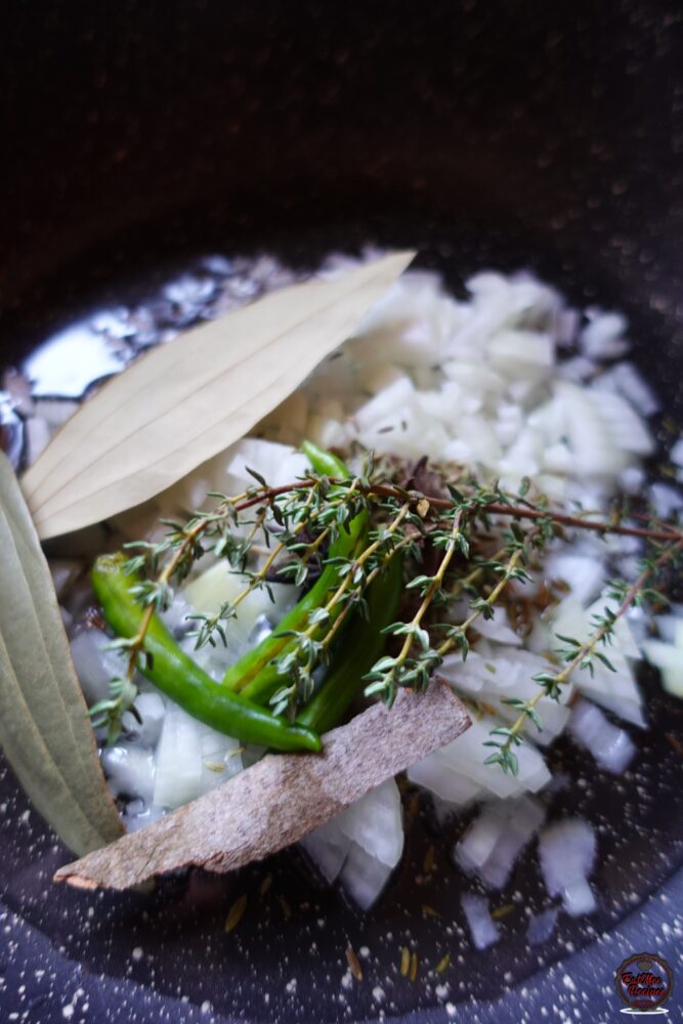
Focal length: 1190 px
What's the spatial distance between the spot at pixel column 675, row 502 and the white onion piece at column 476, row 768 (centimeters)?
About 7.1 centimeters, straight-line.
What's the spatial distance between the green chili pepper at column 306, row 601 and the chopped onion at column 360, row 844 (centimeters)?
About 4.0 centimeters, straight-line.
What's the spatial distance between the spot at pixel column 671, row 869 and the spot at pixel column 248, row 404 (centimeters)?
About 11.0 centimeters, straight-line.
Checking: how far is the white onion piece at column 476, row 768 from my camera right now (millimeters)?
The white onion piece at column 476, row 768 sits about 195 millimeters away.
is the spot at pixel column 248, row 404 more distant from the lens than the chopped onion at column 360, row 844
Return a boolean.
true
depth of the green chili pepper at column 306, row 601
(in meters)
It's roughly 0.193 meters from the lens.
